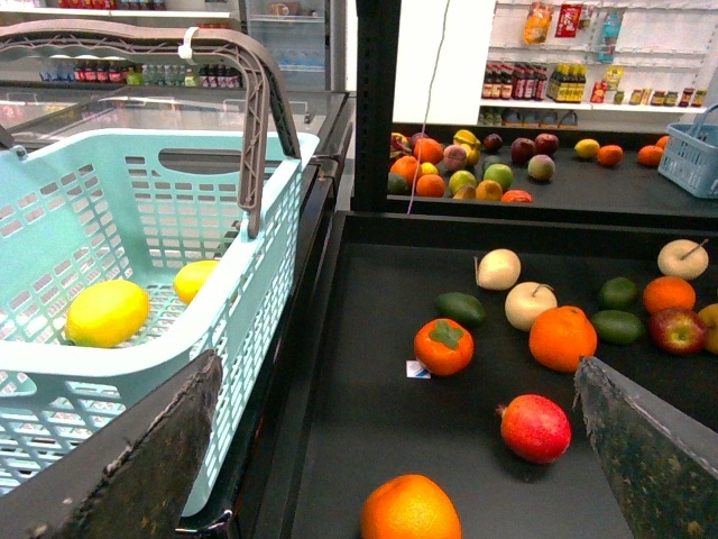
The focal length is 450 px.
Pixel (404,450) is how far from the camera? (Unit: cm) Number only.
Answer: 56.4
Give the pixel coordinates of a lemon.
Answer: (107,312)
Where in the image do you see a pale green basket, and how far from the camera (in cm)?
Answer: (112,362), 19.1 centimeters
